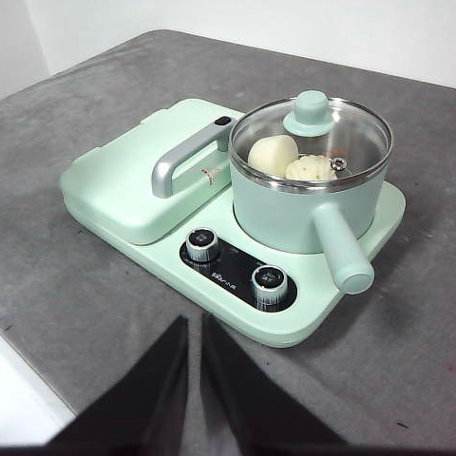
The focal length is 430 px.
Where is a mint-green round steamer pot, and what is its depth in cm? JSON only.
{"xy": [292, 216], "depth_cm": 40.3}
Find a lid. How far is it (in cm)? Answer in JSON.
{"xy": [338, 128], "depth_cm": 44.2}
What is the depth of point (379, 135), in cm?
42.2
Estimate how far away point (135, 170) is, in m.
0.513
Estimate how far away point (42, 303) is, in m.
0.495
